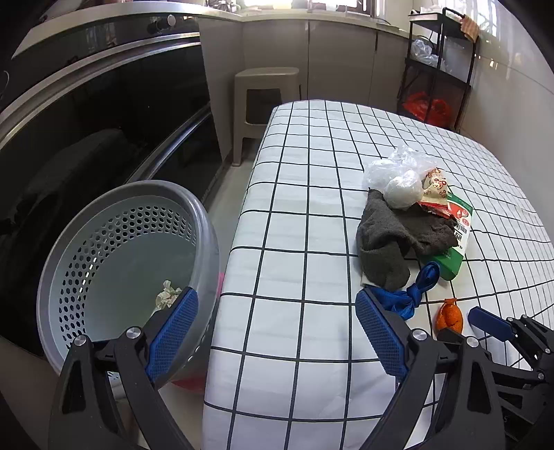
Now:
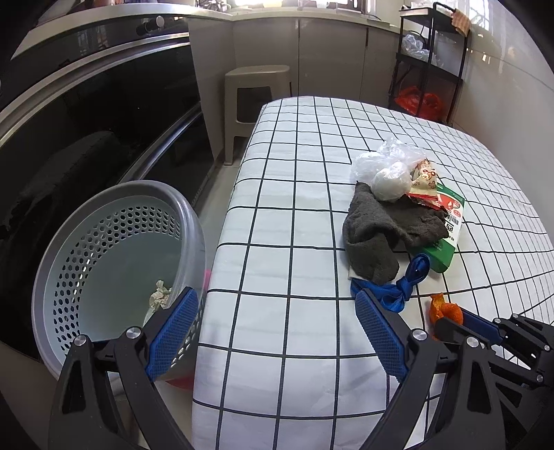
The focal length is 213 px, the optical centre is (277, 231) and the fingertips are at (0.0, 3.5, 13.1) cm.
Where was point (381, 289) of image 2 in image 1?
[392, 296]
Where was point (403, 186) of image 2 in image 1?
[415, 195]
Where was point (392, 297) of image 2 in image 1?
[403, 303]
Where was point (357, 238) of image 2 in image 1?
[371, 245]
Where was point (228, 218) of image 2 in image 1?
[241, 222]
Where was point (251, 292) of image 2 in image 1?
[265, 296]
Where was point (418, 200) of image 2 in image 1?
[429, 208]
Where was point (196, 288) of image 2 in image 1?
[210, 291]
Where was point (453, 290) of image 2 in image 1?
[460, 297]
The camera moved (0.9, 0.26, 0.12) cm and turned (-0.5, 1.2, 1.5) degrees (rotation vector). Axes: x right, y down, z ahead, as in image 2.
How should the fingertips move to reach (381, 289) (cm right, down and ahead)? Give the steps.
Match in image 1: (392, 296)
Lens distortion: too large to triangulate
Estimated depth: about 14.4 cm
Right of the camera: about 8.0 cm
Down from the camera: about 4.4 cm
From the fingertips = (right, down, depth) - fingertips = (8.0, 4.4, 14.4) - (0.0, 3.5, 13.1) = (8.0, 0.9, 1.3) cm
Would closing now pinch that exact spot? no
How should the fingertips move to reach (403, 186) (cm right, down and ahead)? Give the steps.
Match in image 1: (415, 195)
Lens distortion: too large to triangulate
Estimated depth: about 17.4 cm
Right of the camera: about 12.1 cm
Down from the camera: about -4.3 cm
From the fingertips = (right, down, depth) - fingertips = (12.1, -4.3, 17.4) - (0.0, 3.5, 13.1) = (12.1, -7.8, 4.3) cm
Would closing now pinch that exact spot? no
